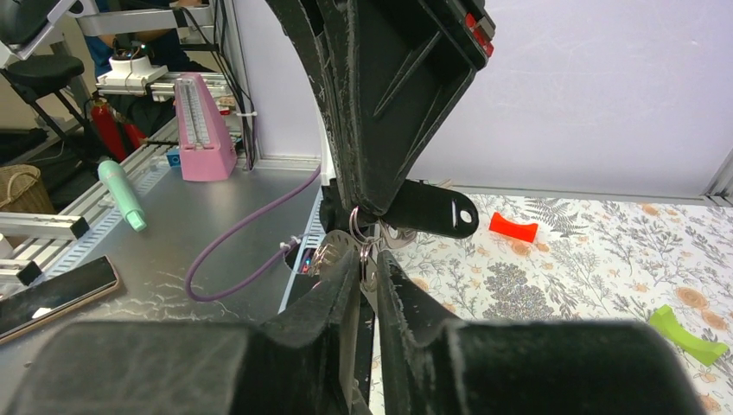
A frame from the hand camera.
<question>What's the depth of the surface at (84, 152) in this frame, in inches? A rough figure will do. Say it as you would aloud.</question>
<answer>Eighty-nine inches.</answer>
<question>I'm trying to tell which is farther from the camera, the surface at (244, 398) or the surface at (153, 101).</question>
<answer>The surface at (153, 101).</answer>
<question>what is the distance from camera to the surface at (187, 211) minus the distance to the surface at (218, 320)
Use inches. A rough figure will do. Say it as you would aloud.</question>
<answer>Eight inches.</answer>
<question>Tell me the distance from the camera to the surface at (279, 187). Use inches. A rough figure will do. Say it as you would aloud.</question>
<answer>Thirty inches.</answer>
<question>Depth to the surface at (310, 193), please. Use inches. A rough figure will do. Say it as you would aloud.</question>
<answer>Twenty-nine inches.</answer>
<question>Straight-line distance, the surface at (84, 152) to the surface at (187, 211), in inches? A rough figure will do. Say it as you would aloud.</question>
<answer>Eighty-five inches.</answer>
